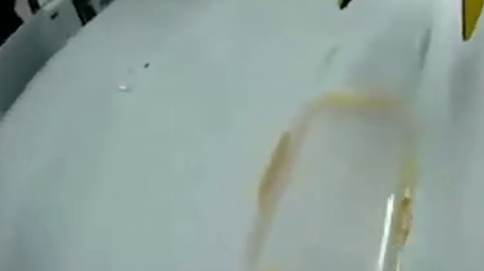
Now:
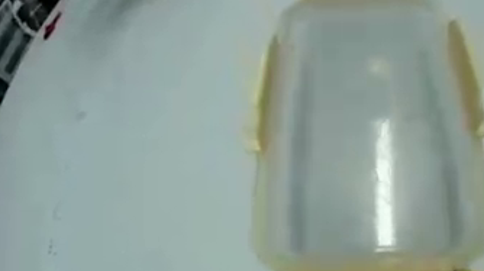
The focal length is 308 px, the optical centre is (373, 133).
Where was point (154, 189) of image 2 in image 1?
[264, 26]
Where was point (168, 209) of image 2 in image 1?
[270, 32]
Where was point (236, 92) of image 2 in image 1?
[330, 1]
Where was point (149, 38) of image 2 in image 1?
out of view
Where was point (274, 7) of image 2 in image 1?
out of view
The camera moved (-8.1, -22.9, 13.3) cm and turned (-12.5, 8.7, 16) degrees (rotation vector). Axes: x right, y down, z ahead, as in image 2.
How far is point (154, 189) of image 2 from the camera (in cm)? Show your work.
Same point in image 1: (264, 26)
Lens distortion: too large to triangulate
Depth ≈ 21.0 cm
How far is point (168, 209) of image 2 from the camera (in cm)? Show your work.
Same point in image 1: (270, 32)
Lens distortion: too large to triangulate
Depth ≈ 20.1 cm
